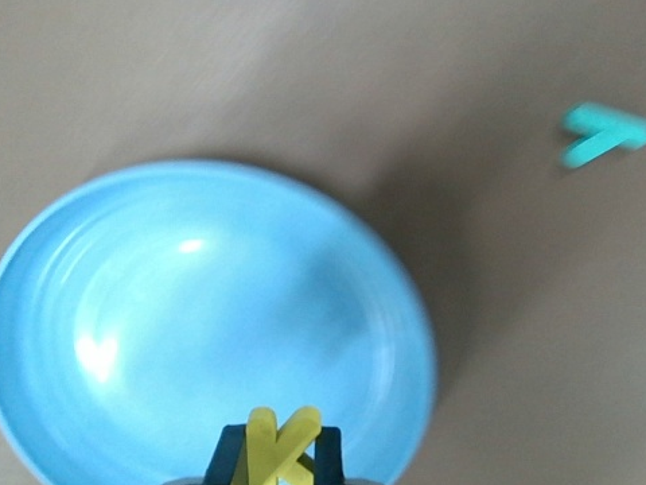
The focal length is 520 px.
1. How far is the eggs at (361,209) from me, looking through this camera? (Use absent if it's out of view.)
absent
2. Can you measure point (214,252) to the blue plate at (148,322)? (Use absent if it's out of view.)
4.7 cm.
3. For this image, determine the depth of point (384,212).
22.8 cm.
4. Point (469,318) — depth?
24.2 cm.
